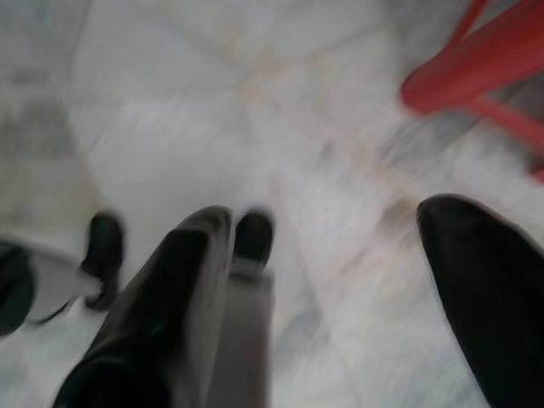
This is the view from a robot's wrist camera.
Checking the surface at (405, 181) against the surface at (180, 270), the farther from the camera turns out to be the surface at (405, 181).
The estimated distance from the surface at (63, 358) to the surface at (393, 263) is 0.678 meters.
Measured from the camera, the surface at (393, 263) is 0.658 meters away.
Measured from the camera, the surface at (63, 358) is 0.686 meters away.
